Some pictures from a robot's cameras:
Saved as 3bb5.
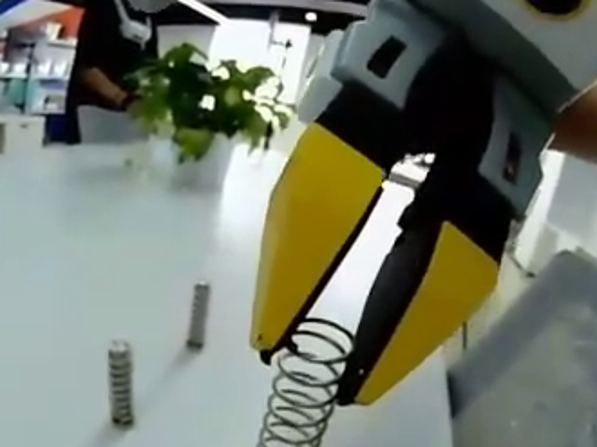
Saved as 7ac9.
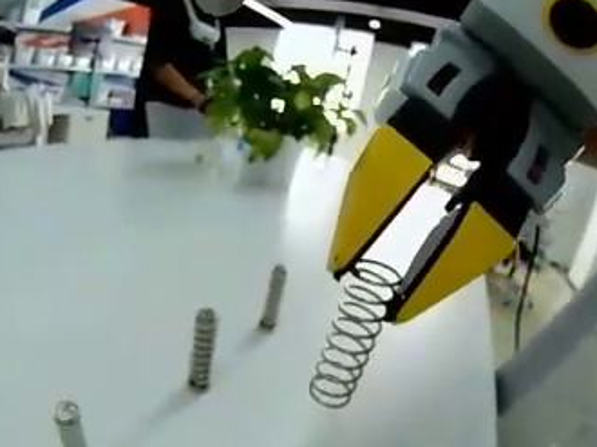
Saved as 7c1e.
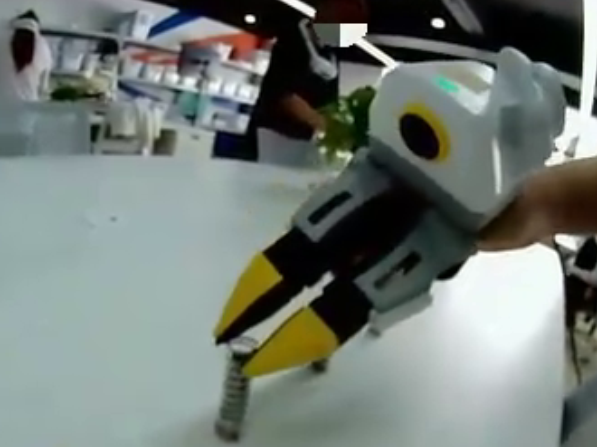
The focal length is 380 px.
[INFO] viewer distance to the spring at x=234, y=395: 7.4 inches
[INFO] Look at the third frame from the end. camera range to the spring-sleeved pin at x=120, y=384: 7.1 inches
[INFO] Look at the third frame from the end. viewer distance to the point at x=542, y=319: 11.0 inches
